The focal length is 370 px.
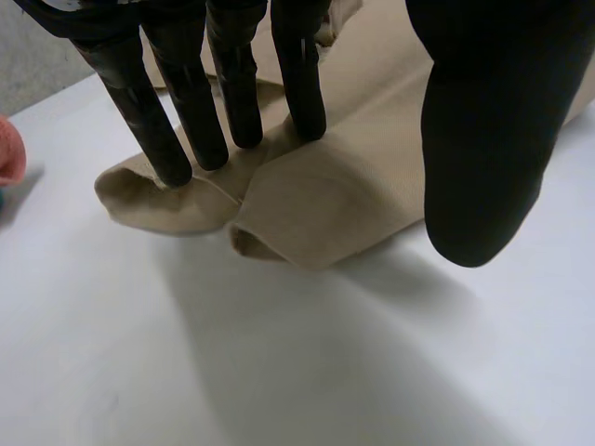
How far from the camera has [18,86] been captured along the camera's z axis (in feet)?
1.75

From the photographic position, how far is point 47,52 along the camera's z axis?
0.53m

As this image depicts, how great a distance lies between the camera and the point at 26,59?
0.52 meters

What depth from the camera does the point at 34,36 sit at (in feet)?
1.69

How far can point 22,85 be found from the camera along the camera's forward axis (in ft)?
1.75

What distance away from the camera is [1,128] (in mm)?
267
